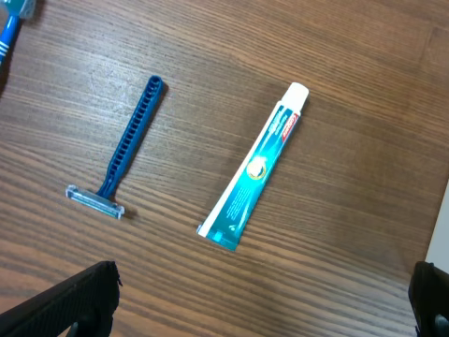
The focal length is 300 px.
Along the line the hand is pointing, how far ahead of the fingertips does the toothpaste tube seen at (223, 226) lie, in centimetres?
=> roughly 12.9cm
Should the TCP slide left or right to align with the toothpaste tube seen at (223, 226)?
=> left
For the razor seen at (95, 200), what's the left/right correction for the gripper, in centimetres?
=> left by 12.6cm
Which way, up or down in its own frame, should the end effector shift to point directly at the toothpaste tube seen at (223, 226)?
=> down
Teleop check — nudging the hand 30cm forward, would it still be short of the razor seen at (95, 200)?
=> no
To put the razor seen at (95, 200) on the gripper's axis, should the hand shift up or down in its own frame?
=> down
